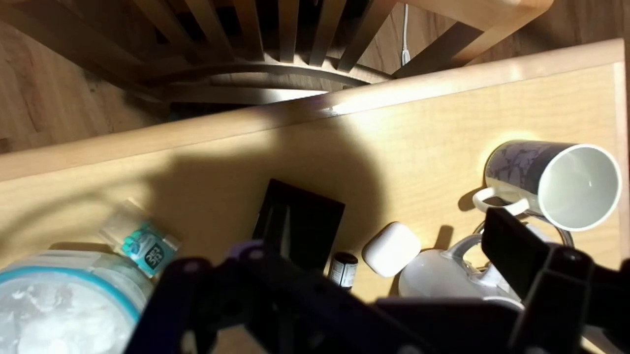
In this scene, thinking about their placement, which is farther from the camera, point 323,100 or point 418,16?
point 418,16

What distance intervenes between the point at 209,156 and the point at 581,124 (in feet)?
1.375

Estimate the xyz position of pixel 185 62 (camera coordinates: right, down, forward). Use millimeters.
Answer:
(-206, -180, 559)

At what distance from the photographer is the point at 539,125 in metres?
0.412

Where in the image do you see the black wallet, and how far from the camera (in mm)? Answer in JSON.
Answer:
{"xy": [310, 216], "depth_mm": 375}

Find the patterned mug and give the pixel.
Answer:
(549,179)

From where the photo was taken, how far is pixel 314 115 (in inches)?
14.94

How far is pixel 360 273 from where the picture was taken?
0.418 metres

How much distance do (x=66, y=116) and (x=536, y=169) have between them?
122.2cm

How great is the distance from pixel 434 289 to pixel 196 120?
0.294 metres

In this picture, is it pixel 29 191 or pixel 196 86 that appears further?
pixel 196 86

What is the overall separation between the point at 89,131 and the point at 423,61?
1030mm

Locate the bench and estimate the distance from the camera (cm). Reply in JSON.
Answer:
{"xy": [423, 162], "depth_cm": 40.3}

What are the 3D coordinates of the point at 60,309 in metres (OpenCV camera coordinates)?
(-0.217, 0.111, 0.305)

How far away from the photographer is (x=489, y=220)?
15.3 cm

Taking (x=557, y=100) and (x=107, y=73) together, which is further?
(x=107, y=73)

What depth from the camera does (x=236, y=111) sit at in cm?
37.5

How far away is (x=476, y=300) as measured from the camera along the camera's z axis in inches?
3.85

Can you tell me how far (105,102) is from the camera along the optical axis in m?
1.082

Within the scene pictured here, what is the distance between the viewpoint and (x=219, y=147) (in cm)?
37.3
